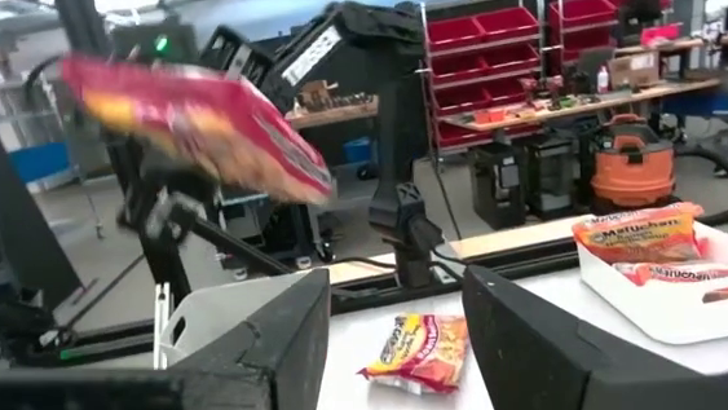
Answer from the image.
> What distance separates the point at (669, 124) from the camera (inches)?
around 145.7 in
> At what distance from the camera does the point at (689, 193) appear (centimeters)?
around 278.9 cm
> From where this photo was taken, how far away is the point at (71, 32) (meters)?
around 0.491 m
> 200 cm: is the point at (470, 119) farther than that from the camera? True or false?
true
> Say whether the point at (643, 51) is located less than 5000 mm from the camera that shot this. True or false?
true
